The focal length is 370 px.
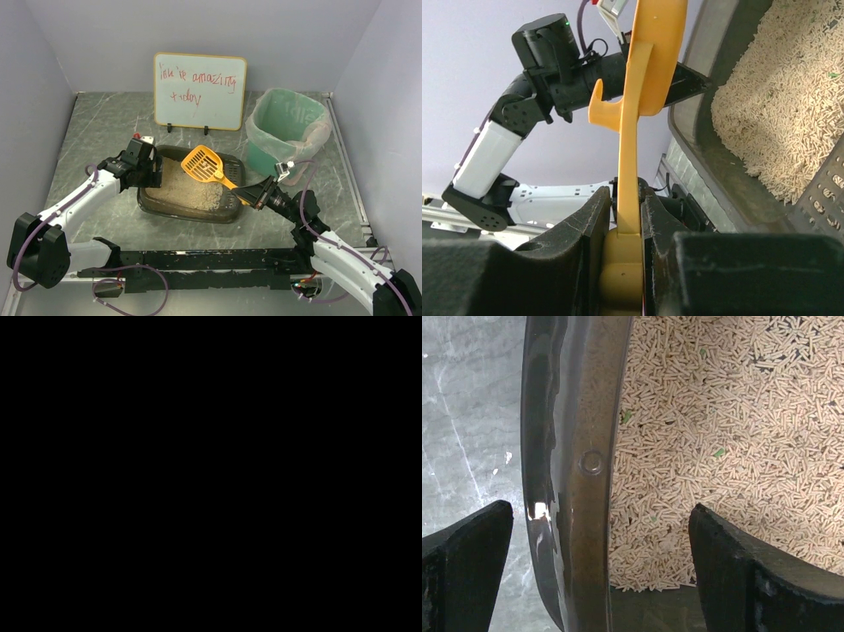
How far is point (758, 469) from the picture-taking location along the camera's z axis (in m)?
0.222

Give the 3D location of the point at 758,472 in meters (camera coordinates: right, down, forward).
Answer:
(0.074, -0.001, 0.222)

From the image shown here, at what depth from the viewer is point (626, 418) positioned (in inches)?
7.55

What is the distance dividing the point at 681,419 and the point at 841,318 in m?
0.096

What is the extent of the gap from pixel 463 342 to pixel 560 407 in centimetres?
12.8

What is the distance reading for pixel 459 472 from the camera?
0.719 feet

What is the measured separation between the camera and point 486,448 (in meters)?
0.215

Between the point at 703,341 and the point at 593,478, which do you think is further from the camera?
the point at 703,341

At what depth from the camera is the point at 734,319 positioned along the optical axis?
0.186 metres

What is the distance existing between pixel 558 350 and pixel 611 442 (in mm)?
29

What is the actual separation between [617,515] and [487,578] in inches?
3.76

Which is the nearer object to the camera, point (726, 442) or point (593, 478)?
point (593, 478)

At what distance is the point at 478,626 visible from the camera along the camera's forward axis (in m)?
0.113

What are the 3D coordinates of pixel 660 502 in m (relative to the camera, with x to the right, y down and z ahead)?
(0.015, 0.016, 0.214)

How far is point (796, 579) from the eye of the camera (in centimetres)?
7.7

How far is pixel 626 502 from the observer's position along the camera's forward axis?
0.675 feet

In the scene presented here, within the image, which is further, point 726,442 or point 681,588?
point 681,588

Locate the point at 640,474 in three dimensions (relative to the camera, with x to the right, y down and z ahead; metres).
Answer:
(0.004, 0.000, 0.204)

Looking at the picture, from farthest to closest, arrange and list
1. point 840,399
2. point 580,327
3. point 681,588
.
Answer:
point 681,588
point 840,399
point 580,327

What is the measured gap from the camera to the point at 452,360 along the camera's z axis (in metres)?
0.197

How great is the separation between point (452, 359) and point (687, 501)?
15.5 centimetres

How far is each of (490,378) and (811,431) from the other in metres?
0.184

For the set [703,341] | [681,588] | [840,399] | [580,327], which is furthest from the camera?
[681,588]
